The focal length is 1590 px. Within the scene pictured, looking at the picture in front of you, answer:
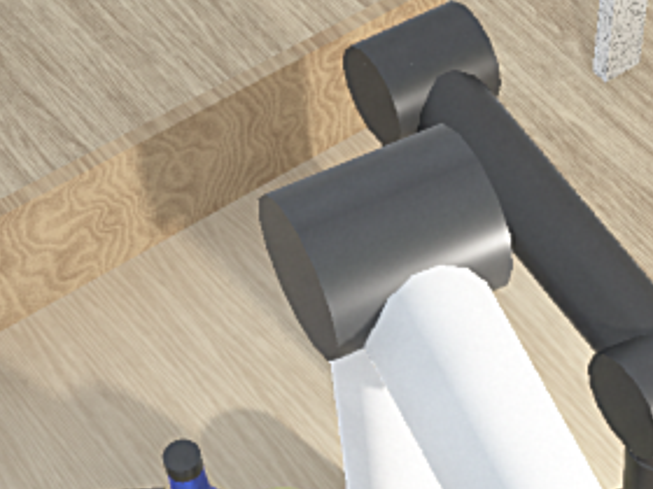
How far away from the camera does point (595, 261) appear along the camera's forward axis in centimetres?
122.6

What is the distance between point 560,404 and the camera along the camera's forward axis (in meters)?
1.619

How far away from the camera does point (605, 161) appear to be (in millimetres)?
2742

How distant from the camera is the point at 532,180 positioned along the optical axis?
126.3 cm

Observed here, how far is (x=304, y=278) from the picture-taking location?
36.32 inches

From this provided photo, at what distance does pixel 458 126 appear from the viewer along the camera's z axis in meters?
1.294
